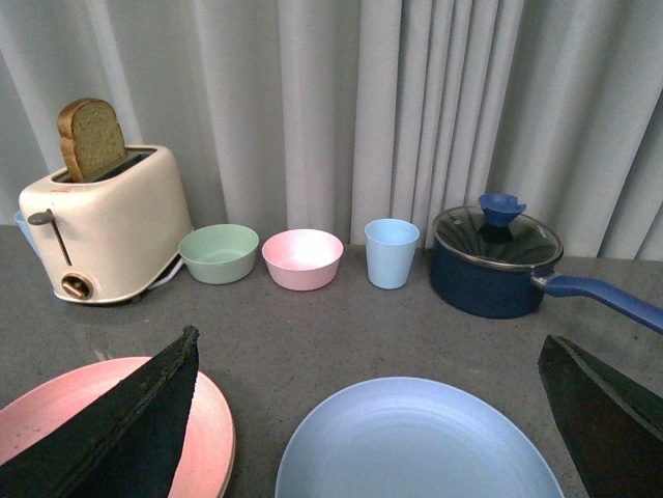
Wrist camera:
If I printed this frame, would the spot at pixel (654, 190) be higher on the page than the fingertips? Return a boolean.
True.
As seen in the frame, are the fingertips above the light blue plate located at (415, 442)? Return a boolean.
True.
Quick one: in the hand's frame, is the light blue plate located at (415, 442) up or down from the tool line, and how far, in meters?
0.268 meters down.
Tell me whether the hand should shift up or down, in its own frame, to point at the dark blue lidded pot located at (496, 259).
Down.
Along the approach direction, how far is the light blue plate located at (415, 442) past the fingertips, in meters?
Roughly 0.164 meters.
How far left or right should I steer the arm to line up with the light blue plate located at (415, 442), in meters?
0.069 meters right.
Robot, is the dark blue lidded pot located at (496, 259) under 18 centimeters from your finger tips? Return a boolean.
False
